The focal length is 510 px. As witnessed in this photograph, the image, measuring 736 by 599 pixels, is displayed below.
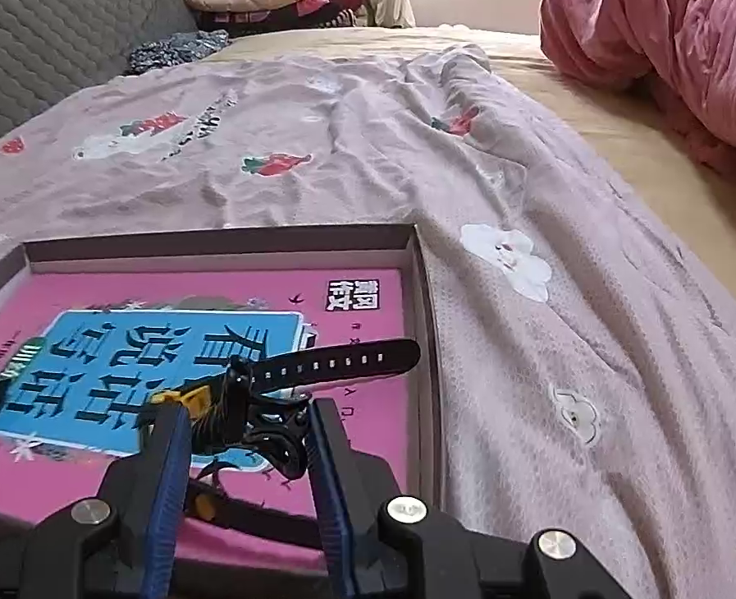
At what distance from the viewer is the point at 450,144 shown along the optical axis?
532 mm

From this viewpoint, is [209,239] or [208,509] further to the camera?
[209,239]

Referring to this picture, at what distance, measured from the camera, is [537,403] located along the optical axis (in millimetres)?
231

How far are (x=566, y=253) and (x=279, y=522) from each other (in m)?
0.28

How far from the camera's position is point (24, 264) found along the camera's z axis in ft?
1.07

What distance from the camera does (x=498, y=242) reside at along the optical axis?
0.38 metres

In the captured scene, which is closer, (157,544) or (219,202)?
(157,544)

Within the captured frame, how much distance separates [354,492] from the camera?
0.08m

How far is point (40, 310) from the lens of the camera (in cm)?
29.8

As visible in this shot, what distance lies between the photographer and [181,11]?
1544mm

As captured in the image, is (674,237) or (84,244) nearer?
(84,244)

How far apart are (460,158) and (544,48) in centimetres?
65.0

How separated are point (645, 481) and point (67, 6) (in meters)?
1.41

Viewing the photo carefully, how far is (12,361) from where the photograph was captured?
0.25 m

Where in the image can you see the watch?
(207, 397)

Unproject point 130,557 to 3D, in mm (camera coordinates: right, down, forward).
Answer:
(-33, 40, 63)

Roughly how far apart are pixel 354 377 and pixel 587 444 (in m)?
0.12

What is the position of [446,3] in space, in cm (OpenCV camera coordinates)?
(53.0, -163.7, 248.7)
